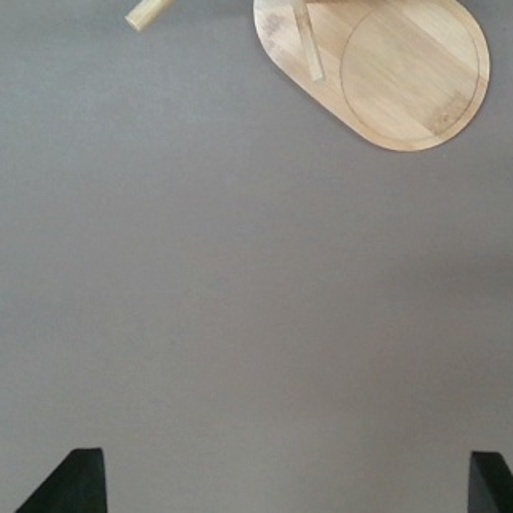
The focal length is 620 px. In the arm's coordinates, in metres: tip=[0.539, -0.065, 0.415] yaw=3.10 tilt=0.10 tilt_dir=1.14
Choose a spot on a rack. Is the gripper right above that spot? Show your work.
Rack: at (360, 32)
Going straight down, the gripper lands at: (331, 238)
Offset right in the image ≈ 0.029 m
Offset up in the image ≈ 0.180 m
Image right, in the arm's axes = (cos(yaw), sin(yaw)) = (cos(3.10), sin(3.10)) = (-0.999, 0.042)
Image up, in the arm's axes = (-sin(yaw), cos(yaw)) = (-0.042, -0.999)
Move = offset right × image right + offset up × image up = 0.029 × (-0.999, 0.042) + 0.180 × (-0.042, -0.999) = (-0.037, -0.179) m
Goal = tip + move = (0.539, -0.065) + (-0.037, -0.179) = (0.502, -0.244) m
Distance to move = √((-0.037)² + (-0.179)²) = 0.183 m
Lined up (within 0.02 m)? 0.183 ≥ 0.02, so no
